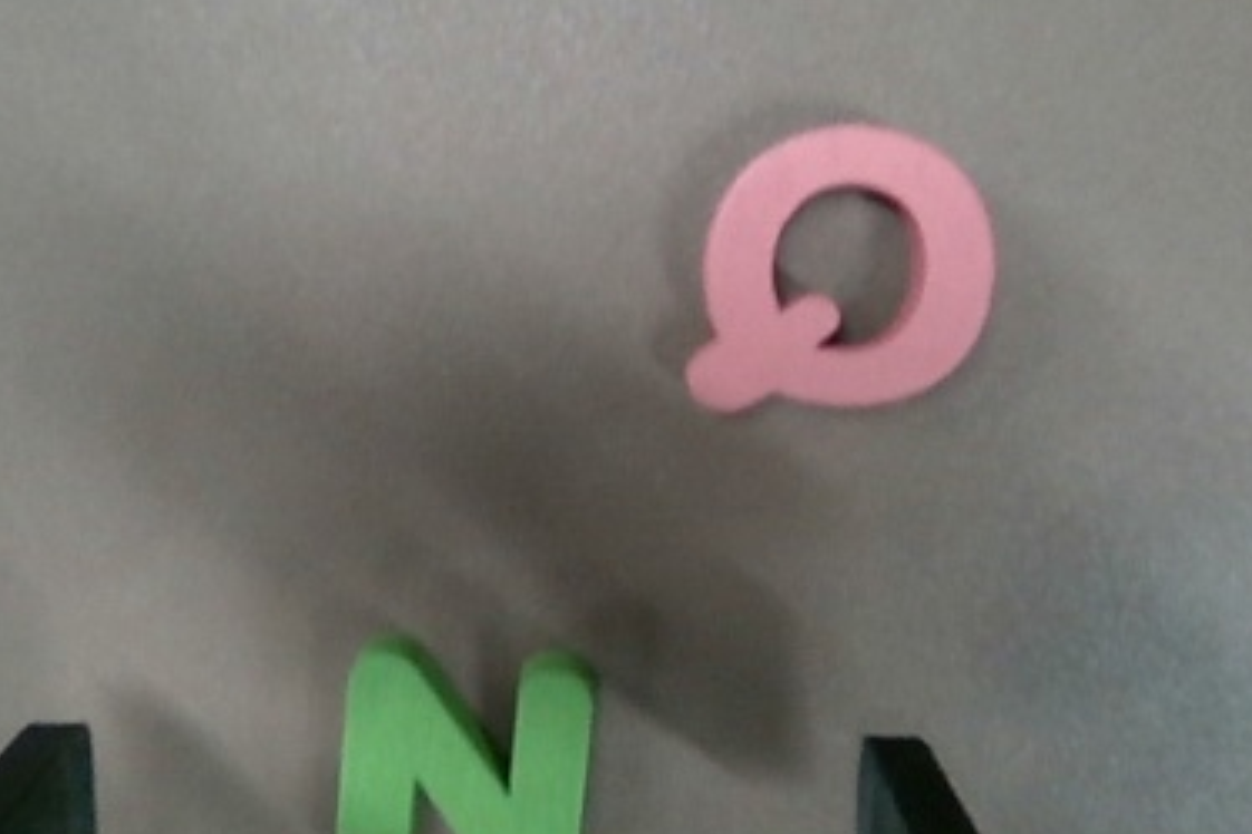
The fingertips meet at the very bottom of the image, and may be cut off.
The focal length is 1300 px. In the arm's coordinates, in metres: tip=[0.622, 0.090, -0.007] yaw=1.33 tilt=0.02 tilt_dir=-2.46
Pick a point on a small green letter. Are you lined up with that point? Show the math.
Small green letter: pixel (410, 735)
Where the gripper would land: (478, 796)
Offset right in the picture ≈ -0.007 m
Offset up in the picture ≈ 0.012 m
Picture right, in the arm's axes = (cos(yaw), sin(yaw)) = (cos(1.33), sin(1.33)) = (0.238, 0.971)
Picture up, in the arm's axes = (-sin(yaw), cos(yaw)) = (-0.971, 0.238)
Move = offset right × picture right + offset up × picture up = -0.007 × (0.238, 0.971) + 0.012 × (-0.971, 0.238) = (-0.013, -0.004) m
New position = tip + move = (0.622, 0.090) + (-0.013, -0.004) = (0.609, 0.086) m
Length of the move = √((-0.013)² + (-0.004)²) = 0.014 m
Lined up (within 0.02 m)? 0.014 < 0.02, so yes
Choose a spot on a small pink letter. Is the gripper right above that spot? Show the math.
Small pink letter: pixel (768, 350)
Where the gripper would land: (478, 796)
Offset right in the picture ≈ 0.036 m
Offset up in the picture ≈ 0.057 m
Picture right, in the arm's axes = (cos(yaw), sin(yaw)) = (cos(1.33), sin(1.33)) = (0.238, 0.971)
Picture up, in the arm's axes = (-sin(yaw), cos(yaw)) = (-0.971, 0.238)
Move = offset right × picture right + offset up × picture up = 0.036 × (0.238, 0.971) + 0.057 × (-0.971, 0.238) = (-0.047, 0.049) m
New position = tip + move = (0.622, 0.090) + (-0.047, 0.049) = (0.575, 0.139) m
Length of the move = √((-0.047)² + 0.049²) = 0.068 m
Lined up (within 0.02 m)? 0.068 ≥ 0.02, so no
